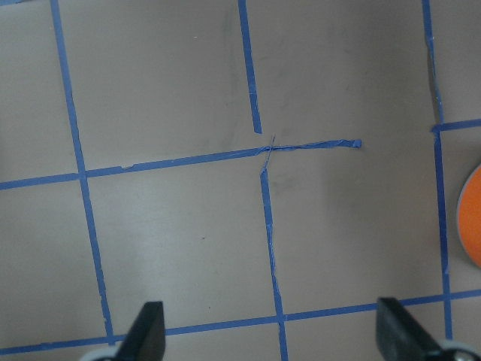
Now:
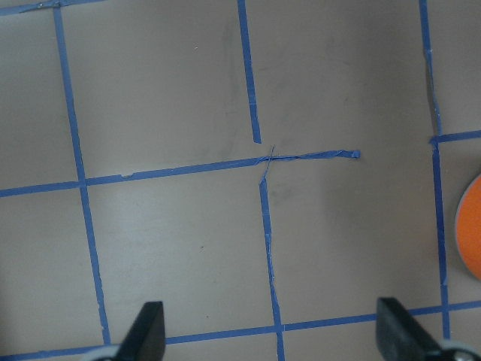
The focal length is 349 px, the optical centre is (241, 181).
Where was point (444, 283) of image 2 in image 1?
[446, 272]
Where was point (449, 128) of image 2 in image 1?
[450, 116]
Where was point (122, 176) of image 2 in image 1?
[122, 167]
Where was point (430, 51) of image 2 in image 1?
[432, 38]
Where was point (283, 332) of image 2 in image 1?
[285, 321]
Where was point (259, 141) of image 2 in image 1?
[260, 131]
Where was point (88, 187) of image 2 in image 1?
[88, 179]
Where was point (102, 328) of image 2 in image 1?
[104, 319]
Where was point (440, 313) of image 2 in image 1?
[442, 302]
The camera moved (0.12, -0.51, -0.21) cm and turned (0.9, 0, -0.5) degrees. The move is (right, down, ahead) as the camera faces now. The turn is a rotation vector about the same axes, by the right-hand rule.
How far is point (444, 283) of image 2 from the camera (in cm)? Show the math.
Same point in image 1: (446, 272)
Lens distortion: small
Corrected for the turn = (446, 272) rotated by (-0.9, 0, 0.5) degrees = (446, 280)
Disparity in y = 280 - 283 = -3 px, too small to triangulate
Depth by eye: about 49.0 cm
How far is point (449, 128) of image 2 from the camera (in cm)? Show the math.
Same point in image 1: (450, 116)
Lens distortion: small
Corrected for the turn = (450, 116) rotated by (-0.9, 0, 0.5) degrees = (450, 123)
Disparity in y = 123 - 128 = -5 px, too small to triangulate
Depth by eye: about 47.0 cm
